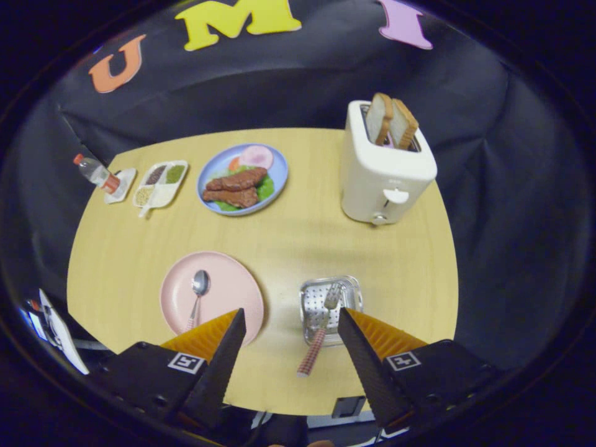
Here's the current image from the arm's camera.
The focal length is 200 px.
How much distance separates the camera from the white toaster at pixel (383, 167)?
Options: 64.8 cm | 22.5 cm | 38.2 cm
22.5 cm

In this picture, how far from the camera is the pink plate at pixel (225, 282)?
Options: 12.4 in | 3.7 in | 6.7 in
12.4 in

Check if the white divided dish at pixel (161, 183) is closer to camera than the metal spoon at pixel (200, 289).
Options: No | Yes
No

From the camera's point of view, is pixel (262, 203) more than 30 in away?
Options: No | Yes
No

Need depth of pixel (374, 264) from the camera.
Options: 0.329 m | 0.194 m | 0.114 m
0.329 m

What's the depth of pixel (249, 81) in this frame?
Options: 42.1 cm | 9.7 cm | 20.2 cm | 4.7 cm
42.1 cm

